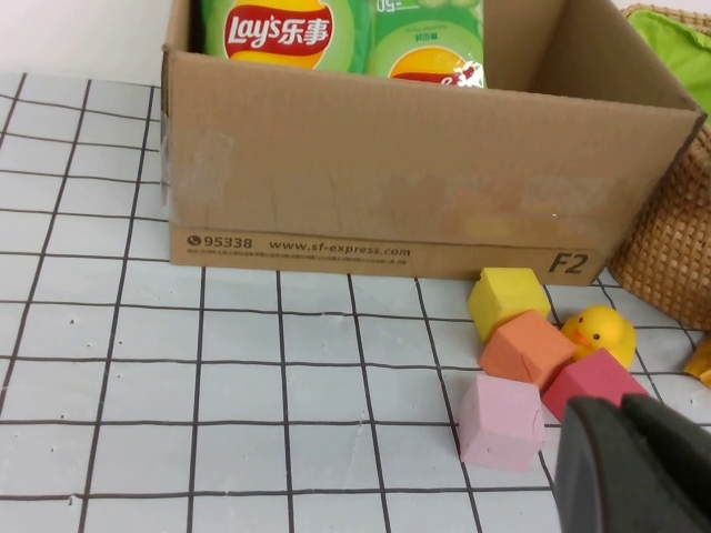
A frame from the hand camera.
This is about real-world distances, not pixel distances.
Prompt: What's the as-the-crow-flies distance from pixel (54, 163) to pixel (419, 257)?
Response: Estimated: 280 millimeters.

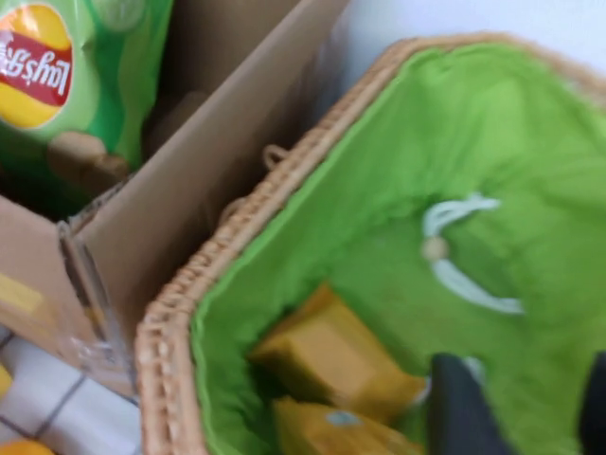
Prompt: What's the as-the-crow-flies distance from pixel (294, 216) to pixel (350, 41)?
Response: Estimated: 153 millimeters.

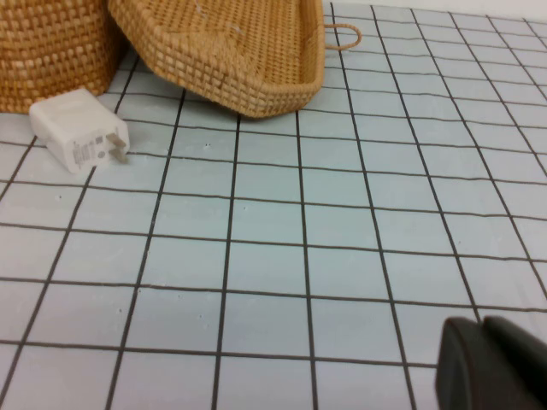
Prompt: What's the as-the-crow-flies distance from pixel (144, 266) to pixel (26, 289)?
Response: Estimated: 62 millimeters.

